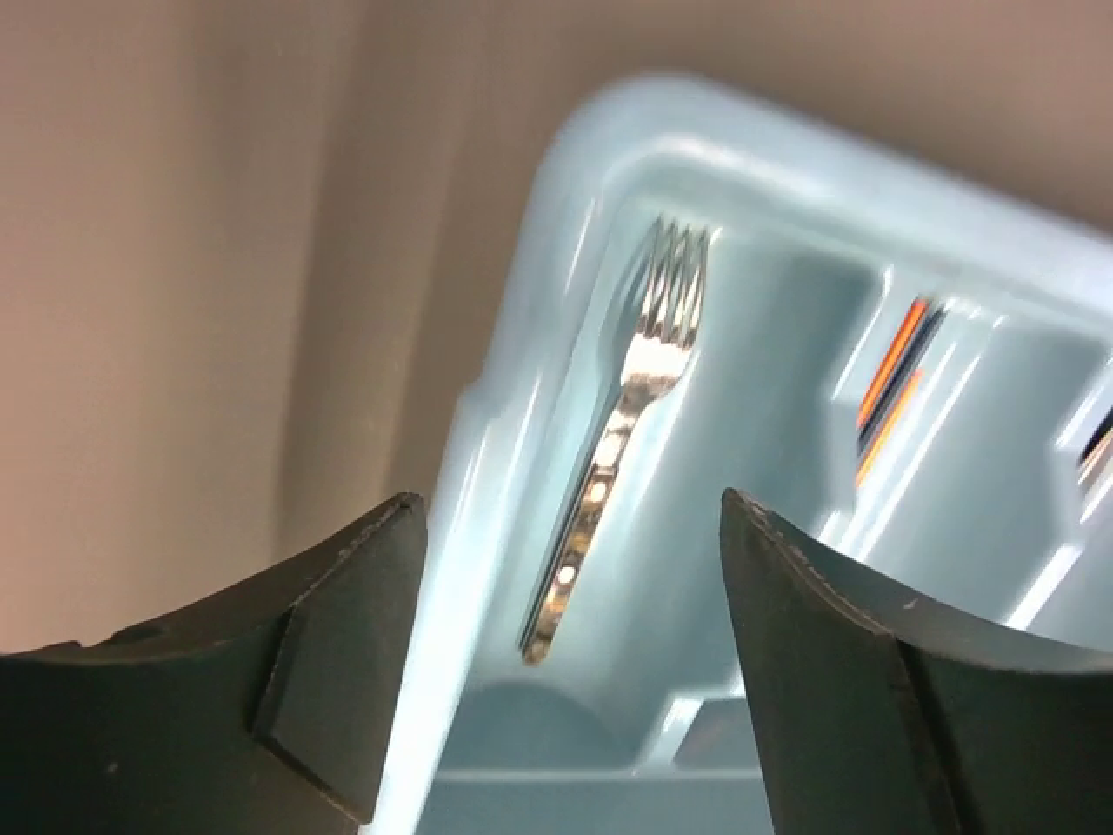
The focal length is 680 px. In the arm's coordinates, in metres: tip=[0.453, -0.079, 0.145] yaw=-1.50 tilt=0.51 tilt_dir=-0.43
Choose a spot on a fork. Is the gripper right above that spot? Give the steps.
Fork: at (658, 352)
Spot straight below the gripper: (539, 444)
Gap right in the image: about 0.060 m
Gap up in the image: about -0.003 m
Image right, in the arm's axes = (cos(yaw), sin(yaw)) = (cos(-1.50), sin(-1.50)) = (0.071, -0.997)
Image up, in the arm's axes = (-sin(yaw), cos(yaw)) = (0.997, 0.071)
Move = gap right * image right + gap up * image up = 0.060 * (0.071, -0.997) + (-0.003) * (0.997, 0.071) = (0.001, -0.060) m
New position = tip + move = (0.453, -0.079) + (0.001, -0.060) = (0.454, -0.139) m
Distance to move = sqrt(0.001^2 + (-0.060)^2) = 0.060 m
Lined up (within 0.02 m)? 0.060 >= 0.02, so no
